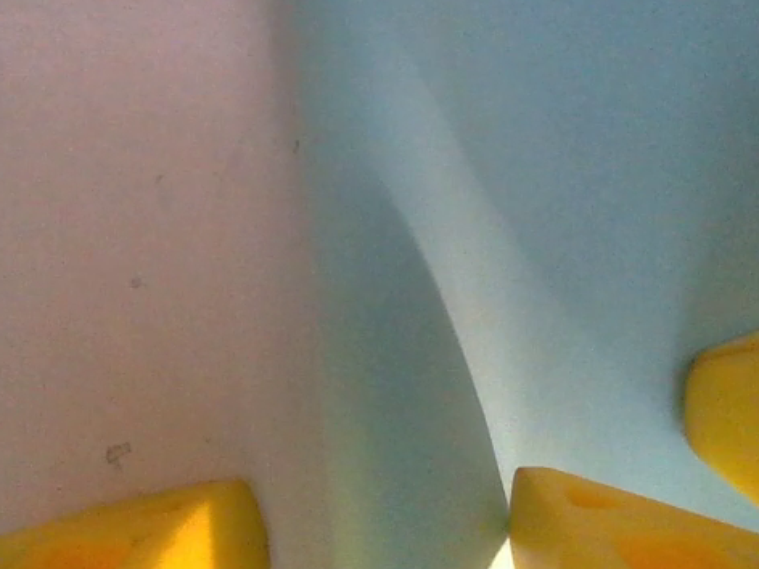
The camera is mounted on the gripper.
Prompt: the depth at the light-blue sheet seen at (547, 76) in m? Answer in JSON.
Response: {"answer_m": 0.092}

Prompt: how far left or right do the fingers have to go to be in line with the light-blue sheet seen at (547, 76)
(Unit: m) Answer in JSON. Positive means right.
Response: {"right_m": 0.026}

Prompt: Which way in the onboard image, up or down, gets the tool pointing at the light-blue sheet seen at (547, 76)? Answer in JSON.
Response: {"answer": "up"}

